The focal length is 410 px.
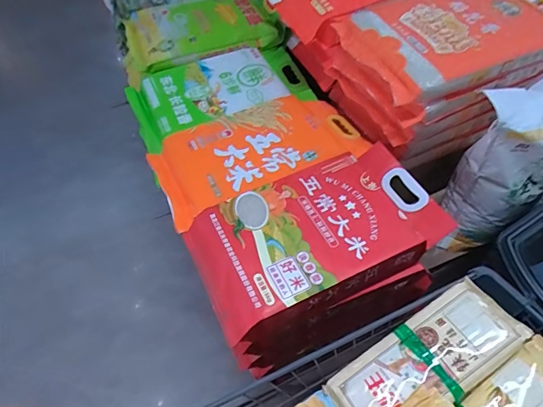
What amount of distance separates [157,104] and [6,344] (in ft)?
3.797

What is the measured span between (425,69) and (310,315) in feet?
1.668

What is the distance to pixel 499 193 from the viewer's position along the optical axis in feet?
2.932

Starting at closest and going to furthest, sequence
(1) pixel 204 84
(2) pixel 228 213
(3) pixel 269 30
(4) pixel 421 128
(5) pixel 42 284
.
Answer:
1. (2) pixel 228 213
2. (4) pixel 421 128
3. (1) pixel 204 84
4. (3) pixel 269 30
5. (5) pixel 42 284

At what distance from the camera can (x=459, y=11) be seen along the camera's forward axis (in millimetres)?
894

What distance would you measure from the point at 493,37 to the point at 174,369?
1317 millimetres

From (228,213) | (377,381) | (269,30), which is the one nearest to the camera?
(377,381)

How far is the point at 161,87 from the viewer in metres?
1.066

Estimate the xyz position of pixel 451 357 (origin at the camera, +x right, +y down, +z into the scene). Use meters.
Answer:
(0.245, 0.210, 0.562)

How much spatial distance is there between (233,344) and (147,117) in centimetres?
69.4

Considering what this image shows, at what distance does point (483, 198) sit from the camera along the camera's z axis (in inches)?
36.17

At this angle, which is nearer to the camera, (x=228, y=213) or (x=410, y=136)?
(x=228, y=213)

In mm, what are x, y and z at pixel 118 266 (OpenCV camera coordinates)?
(-642, 265, 1733)

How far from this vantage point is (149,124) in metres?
1.111

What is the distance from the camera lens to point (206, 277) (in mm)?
742

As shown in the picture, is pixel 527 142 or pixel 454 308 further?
pixel 527 142

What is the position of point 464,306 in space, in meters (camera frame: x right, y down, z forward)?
(0.278, 0.148, 0.594)

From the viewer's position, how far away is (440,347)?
0.571 m

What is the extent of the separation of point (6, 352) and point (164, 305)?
1.963 ft

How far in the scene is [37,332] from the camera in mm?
1585

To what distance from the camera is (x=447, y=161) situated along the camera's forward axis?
3.517ft

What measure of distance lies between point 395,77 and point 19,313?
1614mm

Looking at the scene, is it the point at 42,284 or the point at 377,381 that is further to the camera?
the point at 42,284
